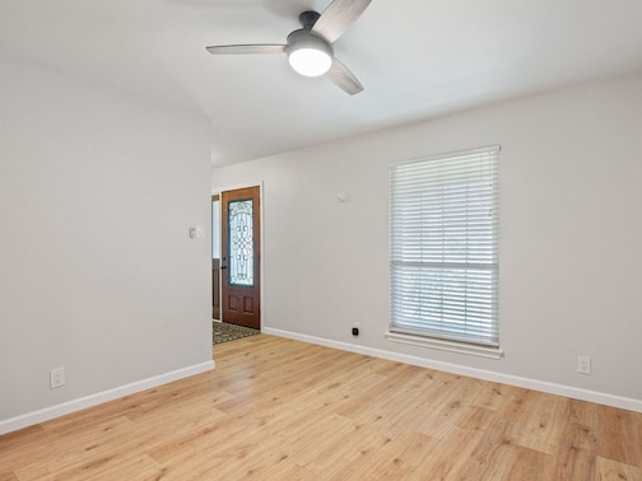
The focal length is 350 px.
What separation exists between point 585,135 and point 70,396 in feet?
14.9

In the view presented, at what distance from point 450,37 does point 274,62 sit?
1207 millimetres

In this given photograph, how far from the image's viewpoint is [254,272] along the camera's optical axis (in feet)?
18.0

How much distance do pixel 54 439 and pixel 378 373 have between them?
2.56 meters

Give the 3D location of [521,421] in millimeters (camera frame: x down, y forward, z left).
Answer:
(1305, 2424, -1445)

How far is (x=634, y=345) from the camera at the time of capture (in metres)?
2.50

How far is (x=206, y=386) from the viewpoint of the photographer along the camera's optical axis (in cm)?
329

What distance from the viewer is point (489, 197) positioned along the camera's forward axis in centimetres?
321

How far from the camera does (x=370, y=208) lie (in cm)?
411

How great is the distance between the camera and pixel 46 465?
84.9 inches

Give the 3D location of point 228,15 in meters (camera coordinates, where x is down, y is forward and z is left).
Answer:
(-1.28, 2.09, 0.52)

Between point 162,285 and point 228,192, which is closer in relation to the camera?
point 162,285

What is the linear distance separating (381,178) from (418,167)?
18.2 inches

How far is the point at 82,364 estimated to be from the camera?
2.90m

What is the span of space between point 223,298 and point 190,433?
3.66 m

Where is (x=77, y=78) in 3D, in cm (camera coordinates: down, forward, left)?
(-127, 293, 189)

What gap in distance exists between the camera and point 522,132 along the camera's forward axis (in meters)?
3.02

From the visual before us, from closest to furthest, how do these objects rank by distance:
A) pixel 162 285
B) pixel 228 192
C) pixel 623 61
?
pixel 623 61 → pixel 162 285 → pixel 228 192

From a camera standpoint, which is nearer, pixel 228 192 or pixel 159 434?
pixel 159 434

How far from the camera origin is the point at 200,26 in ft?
7.18

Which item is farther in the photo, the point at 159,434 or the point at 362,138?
the point at 362,138

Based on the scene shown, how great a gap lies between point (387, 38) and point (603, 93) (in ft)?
6.03

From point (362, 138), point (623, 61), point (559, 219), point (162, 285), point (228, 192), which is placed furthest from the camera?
point (228, 192)
